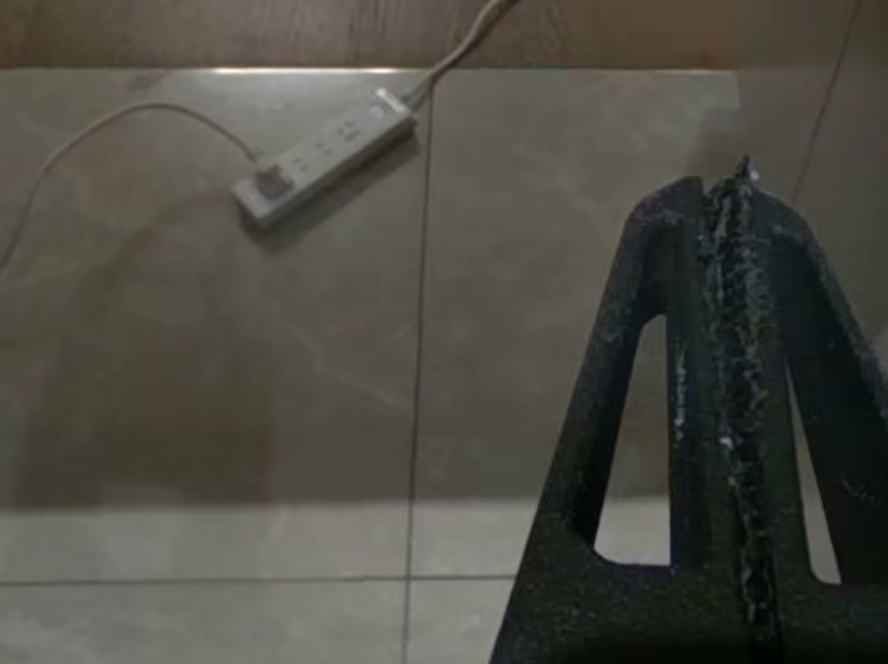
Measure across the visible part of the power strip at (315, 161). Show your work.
Physical size ≈ 21.0 cm
Opposite edges: (244, 209), (402, 103)
Apparent size = √((402 − 244)² + (209 − 103)²) = 190 px
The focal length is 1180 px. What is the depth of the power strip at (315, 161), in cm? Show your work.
Distance = focal length × physical size ÷ apparent size = 1180 × 21.0 ÷ 190 = 130.4 cm
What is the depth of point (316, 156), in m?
1.282
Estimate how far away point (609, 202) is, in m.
1.305
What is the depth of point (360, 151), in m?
1.292
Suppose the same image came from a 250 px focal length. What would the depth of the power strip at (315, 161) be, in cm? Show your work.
Distance = focal length × physical size ÷ apparent size = 250 × 21.0 ÷ 190 = 27.6 cm
